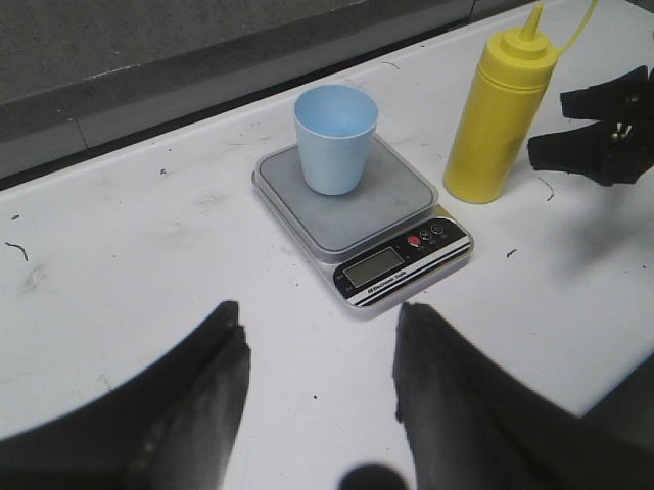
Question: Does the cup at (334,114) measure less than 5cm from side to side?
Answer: Nope

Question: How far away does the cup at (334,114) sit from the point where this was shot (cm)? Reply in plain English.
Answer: The distance from the camera to the cup at (334,114) is 46.4cm.

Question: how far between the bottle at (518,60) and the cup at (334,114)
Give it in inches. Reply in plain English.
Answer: Between the bottle at (518,60) and the cup at (334,114), the distance is 6.4in.

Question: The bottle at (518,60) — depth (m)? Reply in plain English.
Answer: From the viewpoint of this photo, the bottle at (518,60) is 0.414m away.

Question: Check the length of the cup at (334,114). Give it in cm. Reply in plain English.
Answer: Judging from the image, the cup at (334,114) is about 10.0cm long.

